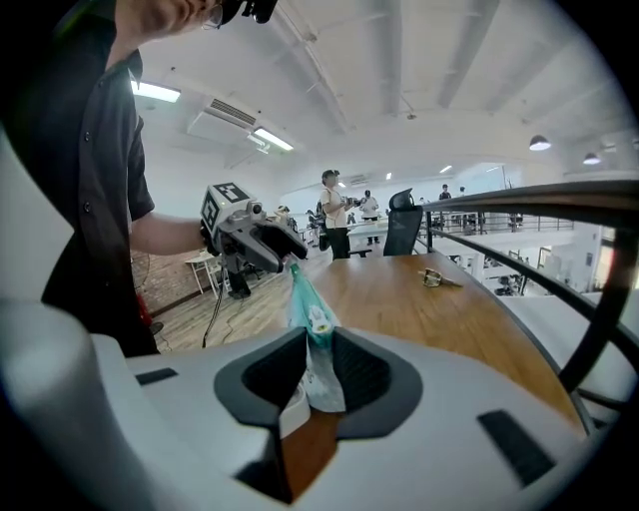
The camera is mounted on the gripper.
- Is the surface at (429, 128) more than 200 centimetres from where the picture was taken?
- yes
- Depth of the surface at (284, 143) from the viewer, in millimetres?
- 2776 millimetres
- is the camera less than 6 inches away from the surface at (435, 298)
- no
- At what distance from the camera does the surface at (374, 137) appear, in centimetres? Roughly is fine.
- 328 centimetres
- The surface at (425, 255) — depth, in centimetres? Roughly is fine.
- 70 centimetres
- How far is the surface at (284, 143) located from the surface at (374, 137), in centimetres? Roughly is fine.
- 238 centimetres
